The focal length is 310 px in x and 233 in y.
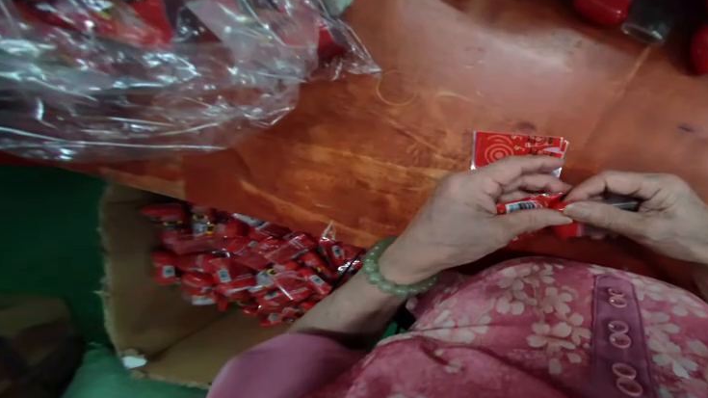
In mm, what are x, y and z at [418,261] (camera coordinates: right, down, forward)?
(34, 49, 190)

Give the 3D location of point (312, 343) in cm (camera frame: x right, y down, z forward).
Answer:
(-2.6, 12.3, 22.7)

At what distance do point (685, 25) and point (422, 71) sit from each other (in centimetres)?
18.6

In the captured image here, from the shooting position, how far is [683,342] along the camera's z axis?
115 mm

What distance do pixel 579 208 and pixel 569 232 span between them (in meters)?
0.03

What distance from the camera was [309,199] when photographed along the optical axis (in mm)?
321

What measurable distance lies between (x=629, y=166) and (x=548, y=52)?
0.13 m

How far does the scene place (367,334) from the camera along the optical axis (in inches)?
10.53

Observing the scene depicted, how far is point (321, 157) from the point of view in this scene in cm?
30.1

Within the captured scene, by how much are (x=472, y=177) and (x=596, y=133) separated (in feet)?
0.42

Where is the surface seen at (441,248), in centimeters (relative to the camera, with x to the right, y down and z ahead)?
(4.5, 3.7, 18.0)

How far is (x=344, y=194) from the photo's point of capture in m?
0.31

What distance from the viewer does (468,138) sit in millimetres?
245

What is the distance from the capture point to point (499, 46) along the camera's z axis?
8.53 inches

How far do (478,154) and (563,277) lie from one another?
0.471 feet

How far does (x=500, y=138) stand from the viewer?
22.6 centimetres

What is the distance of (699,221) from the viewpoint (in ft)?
0.38
